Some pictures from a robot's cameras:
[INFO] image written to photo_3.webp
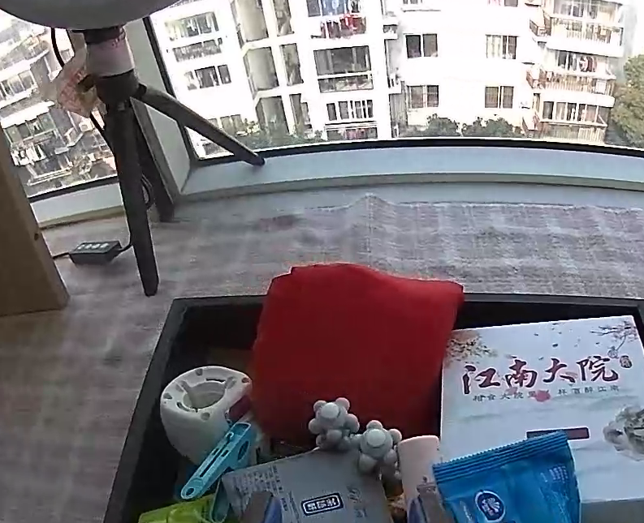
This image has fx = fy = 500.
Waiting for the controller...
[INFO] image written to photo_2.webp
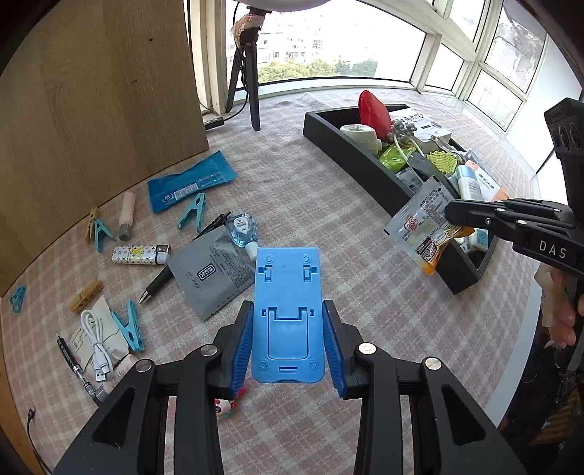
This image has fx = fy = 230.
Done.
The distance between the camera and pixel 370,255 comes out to 24.9 centimetres.
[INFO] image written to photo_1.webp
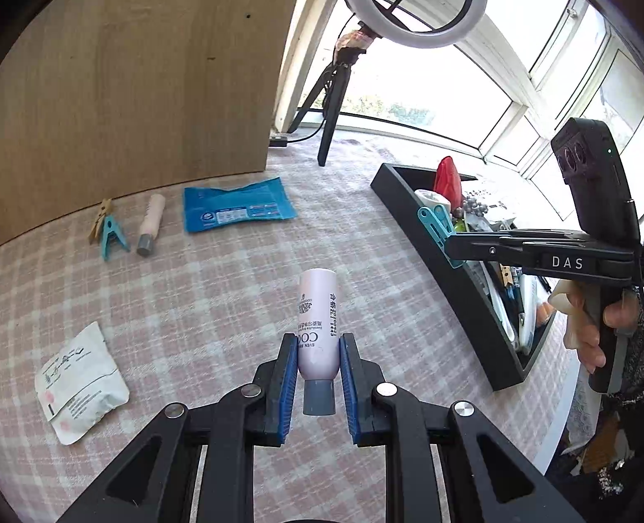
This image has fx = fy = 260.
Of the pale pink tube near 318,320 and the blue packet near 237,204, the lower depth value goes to the pale pink tube.
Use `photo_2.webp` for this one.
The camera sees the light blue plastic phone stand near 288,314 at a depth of 11.3 centimetres.
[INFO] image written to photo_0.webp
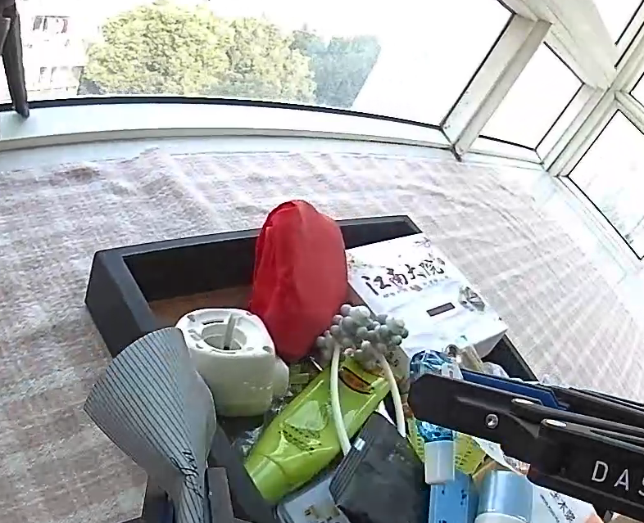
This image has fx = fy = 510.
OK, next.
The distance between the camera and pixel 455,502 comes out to 25.8 centimetres.
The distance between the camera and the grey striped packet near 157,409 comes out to 9.8 centimetres.
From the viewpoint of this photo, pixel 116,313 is 25.9 centimetres away.
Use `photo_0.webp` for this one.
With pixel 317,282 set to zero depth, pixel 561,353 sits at 29.7 centimetres.
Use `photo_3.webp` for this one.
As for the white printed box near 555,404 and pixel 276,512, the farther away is the white printed box near 555,404.
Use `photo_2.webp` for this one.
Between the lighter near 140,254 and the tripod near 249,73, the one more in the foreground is the lighter.
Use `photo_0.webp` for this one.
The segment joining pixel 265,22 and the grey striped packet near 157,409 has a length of 51.6 centimetres.
